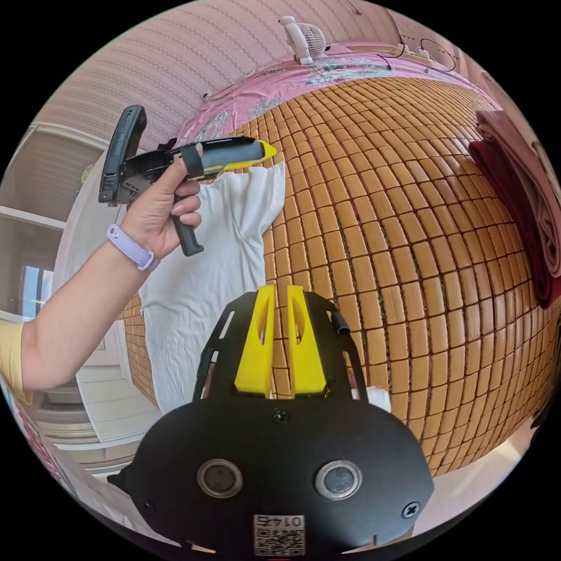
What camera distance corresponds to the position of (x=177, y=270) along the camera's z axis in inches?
14.78

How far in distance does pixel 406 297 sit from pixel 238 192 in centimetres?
32.8

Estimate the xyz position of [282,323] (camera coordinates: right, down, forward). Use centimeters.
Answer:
(0.3, 5.7, 21.7)

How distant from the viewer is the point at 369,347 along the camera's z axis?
0.161 metres

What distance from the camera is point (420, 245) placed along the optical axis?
0.483 ft

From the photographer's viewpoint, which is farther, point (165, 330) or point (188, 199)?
point (165, 330)

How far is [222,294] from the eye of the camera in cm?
28.0

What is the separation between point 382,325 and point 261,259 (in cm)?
18.6

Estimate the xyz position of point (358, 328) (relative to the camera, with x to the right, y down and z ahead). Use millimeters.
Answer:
(89, 53, 170)

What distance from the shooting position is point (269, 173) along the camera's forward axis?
26.1 cm

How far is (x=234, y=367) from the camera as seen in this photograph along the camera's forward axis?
6.3 cm

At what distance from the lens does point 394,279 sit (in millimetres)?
159

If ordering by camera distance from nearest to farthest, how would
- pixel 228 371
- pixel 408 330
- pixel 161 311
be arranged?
pixel 228 371
pixel 408 330
pixel 161 311

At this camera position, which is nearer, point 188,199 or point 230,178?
point 188,199

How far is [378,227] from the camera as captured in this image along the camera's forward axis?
0.176 meters

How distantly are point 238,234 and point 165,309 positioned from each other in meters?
0.300

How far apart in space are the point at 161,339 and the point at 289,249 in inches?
16.79

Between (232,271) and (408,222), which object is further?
(232,271)

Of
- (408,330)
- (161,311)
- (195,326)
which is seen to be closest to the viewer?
(408,330)

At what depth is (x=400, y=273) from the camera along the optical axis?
15.6 cm

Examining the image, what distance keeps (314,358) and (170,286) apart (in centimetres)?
43.9

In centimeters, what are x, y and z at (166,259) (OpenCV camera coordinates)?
(-33.4, -6.3, 41.8)

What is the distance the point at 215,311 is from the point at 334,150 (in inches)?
13.75
